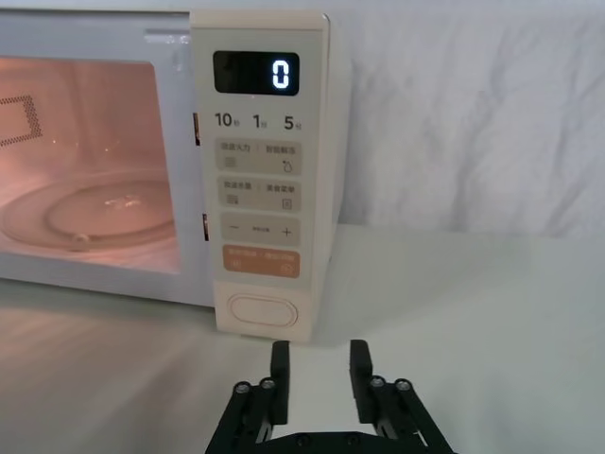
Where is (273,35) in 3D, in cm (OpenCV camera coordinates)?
(-1.6, -11.0, 20.9)

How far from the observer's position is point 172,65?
0.750ft

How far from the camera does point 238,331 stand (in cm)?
31.3

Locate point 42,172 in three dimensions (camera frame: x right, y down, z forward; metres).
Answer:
(-0.357, -0.079, 0.507)

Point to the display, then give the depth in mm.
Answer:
(255, 73), 220 mm

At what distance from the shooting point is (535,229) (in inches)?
23.31

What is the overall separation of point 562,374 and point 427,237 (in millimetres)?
242

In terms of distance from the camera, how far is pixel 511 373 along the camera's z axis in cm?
30.1

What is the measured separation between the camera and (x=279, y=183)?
0.248 meters

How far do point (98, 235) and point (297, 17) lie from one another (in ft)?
0.986

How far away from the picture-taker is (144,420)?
0.824ft

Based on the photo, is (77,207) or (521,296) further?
(77,207)

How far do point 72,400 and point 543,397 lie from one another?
0.348 metres

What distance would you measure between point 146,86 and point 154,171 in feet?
0.406

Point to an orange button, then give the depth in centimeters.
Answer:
[261, 261], 27.7 centimeters

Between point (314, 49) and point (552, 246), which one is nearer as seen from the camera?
point (314, 49)

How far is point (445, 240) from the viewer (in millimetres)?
508

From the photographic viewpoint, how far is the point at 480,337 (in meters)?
0.340

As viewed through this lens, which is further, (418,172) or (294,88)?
(418,172)
